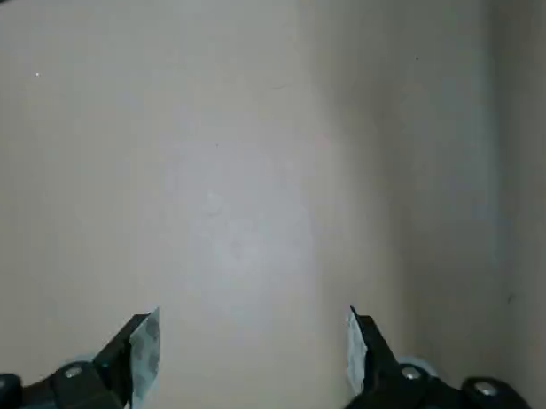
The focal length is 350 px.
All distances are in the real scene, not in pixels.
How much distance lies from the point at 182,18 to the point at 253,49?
0.356 feet

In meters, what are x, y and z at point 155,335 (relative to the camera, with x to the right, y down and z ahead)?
(-0.049, 0.055, 0.143)

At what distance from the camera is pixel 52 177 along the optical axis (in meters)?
0.547

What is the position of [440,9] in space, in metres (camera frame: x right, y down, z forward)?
(0.220, -0.257, 0.451)

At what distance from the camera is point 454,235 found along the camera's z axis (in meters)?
0.518

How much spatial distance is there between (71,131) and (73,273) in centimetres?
24.1

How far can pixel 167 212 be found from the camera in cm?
54.6

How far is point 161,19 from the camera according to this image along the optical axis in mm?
481

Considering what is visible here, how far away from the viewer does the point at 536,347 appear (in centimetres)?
54.8

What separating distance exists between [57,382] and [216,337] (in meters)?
0.534

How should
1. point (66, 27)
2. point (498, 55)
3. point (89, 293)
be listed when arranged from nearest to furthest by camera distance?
point (498, 55), point (66, 27), point (89, 293)

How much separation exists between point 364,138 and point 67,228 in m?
0.496

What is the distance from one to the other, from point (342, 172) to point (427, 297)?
24.7cm

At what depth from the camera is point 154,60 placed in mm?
494

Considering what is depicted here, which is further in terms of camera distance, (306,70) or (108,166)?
(108,166)

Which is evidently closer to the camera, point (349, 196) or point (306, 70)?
point (306, 70)

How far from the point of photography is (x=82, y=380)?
0.093 m

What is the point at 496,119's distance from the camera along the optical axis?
0.476 meters

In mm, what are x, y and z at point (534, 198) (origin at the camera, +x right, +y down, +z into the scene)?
(380, -8, 495)

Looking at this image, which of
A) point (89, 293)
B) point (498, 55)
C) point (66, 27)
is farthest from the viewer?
point (89, 293)

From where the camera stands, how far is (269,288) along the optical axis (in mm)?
563

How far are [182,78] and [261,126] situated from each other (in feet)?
0.438

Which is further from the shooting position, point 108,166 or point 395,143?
point 108,166
